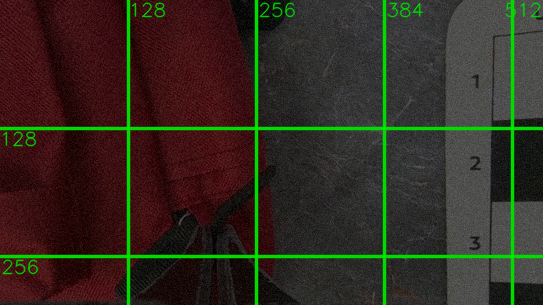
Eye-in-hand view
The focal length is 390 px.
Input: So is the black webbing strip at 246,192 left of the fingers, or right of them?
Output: Right
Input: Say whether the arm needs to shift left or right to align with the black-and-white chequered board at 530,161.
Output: Right
